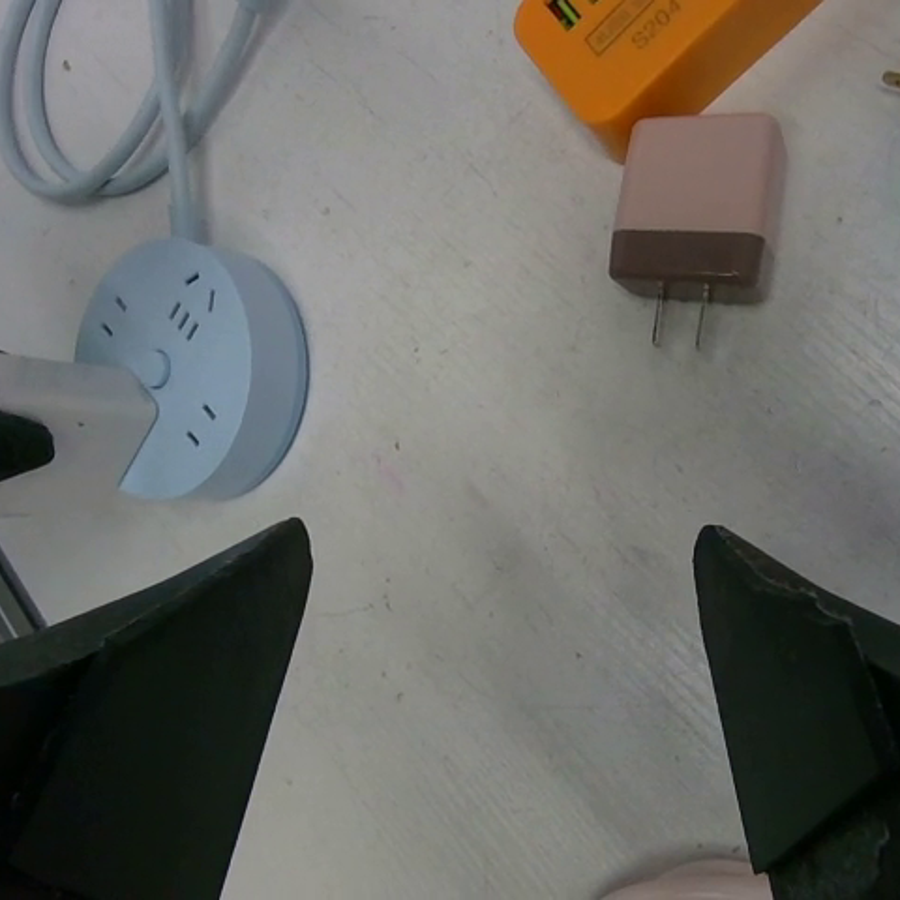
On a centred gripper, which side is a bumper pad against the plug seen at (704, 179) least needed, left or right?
left
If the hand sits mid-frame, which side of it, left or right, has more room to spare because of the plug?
left
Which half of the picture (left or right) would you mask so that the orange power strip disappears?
right
